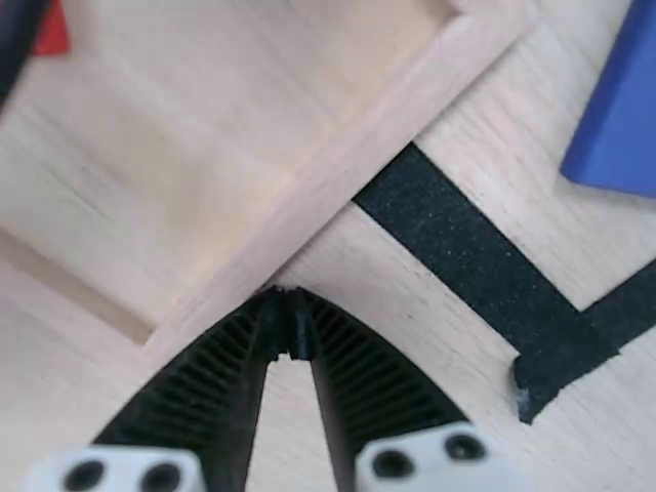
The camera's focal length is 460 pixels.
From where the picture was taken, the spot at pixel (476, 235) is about 0.112 m away.
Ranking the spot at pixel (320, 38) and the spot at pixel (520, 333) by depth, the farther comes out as the spot at pixel (520, 333).
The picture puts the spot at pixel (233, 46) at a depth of 0.093 m.
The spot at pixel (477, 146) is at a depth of 0.102 m.
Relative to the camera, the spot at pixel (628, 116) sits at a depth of 0.091 m.
